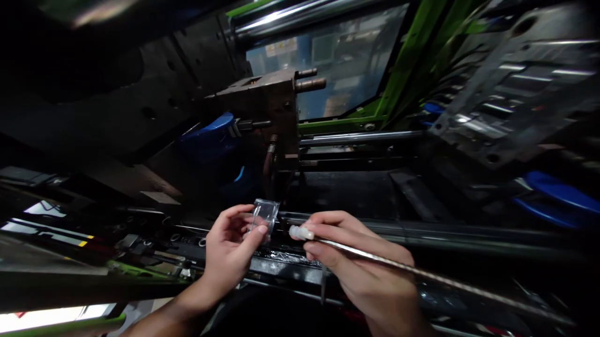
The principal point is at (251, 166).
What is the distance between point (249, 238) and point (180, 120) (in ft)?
0.909

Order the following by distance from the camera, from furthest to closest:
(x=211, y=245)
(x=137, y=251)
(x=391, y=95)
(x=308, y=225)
(x=391, y=95), (x=137, y=251), (x=211, y=245), (x=308, y=225)

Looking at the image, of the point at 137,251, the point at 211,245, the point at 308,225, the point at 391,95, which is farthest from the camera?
the point at 391,95

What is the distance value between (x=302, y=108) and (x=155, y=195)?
2438mm

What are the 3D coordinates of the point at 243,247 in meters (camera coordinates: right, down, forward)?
(-0.011, 0.142, 0.195)

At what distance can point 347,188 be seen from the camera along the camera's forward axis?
0.962 m

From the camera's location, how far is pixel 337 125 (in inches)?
41.63

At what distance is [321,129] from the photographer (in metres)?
1.112

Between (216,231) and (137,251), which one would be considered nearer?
(216,231)

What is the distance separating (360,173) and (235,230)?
1005mm

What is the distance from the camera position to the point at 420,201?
2.298 ft

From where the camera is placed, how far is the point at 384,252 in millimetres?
134

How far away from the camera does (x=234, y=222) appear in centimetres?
22.9

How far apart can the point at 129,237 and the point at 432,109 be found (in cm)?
132.4

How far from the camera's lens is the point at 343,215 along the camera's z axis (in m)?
0.174

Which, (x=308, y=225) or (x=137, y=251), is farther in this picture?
(x=137, y=251)

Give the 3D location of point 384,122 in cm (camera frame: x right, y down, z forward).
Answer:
(84.4, -37.6, 93.3)

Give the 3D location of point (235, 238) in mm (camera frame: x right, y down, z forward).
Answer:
(-26, 152, 235)

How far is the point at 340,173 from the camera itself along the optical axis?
0.977m

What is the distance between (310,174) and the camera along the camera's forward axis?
1027 mm

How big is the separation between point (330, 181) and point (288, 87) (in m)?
0.914

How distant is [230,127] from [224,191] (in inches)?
9.10

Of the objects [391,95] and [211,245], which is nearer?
[211,245]
